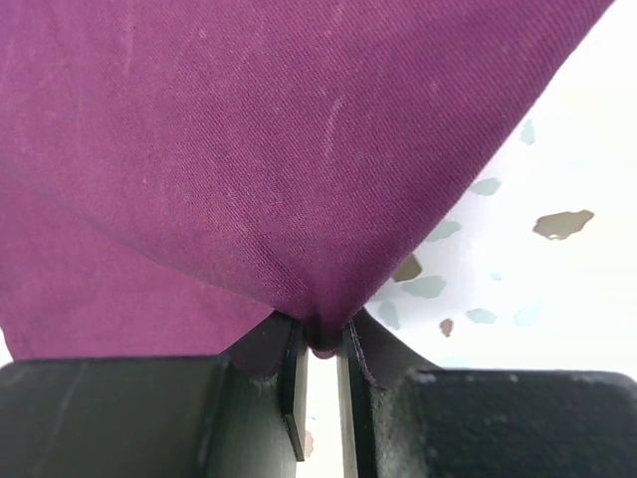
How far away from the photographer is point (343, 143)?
12.2 cm

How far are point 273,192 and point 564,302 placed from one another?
117 millimetres

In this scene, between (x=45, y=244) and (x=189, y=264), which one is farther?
(x=45, y=244)

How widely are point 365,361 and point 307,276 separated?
0.175 feet

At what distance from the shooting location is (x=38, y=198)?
0.656 feet

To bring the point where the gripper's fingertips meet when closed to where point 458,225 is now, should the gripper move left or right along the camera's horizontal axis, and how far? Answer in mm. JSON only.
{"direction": "right", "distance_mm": 52}

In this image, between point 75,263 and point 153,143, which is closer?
point 153,143

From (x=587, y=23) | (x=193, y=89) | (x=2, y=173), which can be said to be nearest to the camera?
(x=587, y=23)

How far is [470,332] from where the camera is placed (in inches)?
6.36

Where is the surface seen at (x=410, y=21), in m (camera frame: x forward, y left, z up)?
(0.114, -0.025, 0.066)

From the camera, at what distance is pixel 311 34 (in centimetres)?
12.1

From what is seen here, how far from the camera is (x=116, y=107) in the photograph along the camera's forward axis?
15.4 centimetres

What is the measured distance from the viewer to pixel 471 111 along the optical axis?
112 mm

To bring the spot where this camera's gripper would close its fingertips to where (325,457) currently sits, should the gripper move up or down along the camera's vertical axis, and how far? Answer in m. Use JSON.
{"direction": "down", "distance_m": 0.092}

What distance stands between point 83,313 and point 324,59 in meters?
0.191

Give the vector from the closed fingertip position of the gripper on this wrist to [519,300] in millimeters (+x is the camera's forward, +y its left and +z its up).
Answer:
(3, -77, -4)

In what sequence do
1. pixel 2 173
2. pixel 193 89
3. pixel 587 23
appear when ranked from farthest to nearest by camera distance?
1. pixel 2 173
2. pixel 193 89
3. pixel 587 23

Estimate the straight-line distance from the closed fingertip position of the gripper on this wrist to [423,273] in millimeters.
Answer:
42

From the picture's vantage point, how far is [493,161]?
0.140m

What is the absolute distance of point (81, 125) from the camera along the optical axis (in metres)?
0.163

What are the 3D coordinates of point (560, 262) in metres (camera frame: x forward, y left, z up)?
(0.145, -0.087, -0.006)

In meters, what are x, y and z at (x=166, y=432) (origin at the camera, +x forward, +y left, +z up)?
(0.030, 0.012, -0.015)

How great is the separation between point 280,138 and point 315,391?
0.123 metres

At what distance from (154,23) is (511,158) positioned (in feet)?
0.451

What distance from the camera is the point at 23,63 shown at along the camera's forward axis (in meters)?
0.168

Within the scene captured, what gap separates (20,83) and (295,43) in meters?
0.133

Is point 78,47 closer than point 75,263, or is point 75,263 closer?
point 78,47
